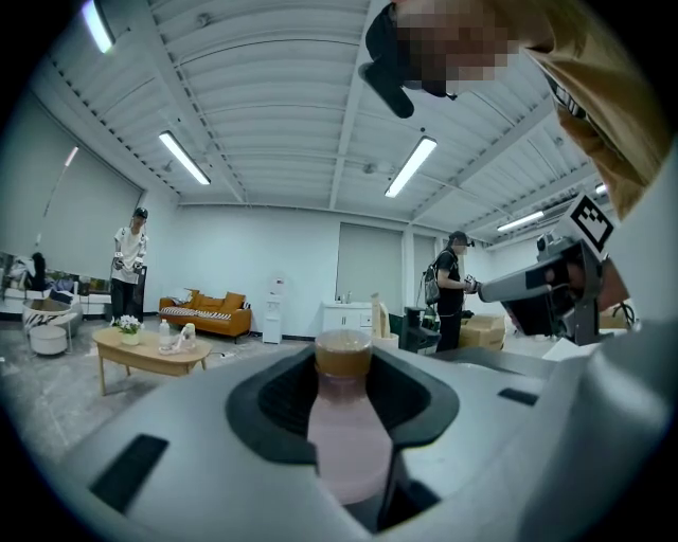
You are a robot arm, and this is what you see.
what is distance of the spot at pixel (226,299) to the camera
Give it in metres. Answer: About 2.53 meters.
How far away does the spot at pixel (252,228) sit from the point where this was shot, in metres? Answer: About 2.92 meters.
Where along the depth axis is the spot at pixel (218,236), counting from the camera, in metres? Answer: About 2.77 meters.
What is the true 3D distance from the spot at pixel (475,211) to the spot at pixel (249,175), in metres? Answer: About 4.51 meters.
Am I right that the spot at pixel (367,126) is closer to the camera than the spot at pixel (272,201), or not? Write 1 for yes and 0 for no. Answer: 1
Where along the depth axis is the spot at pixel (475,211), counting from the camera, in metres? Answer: About 2.75 meters.
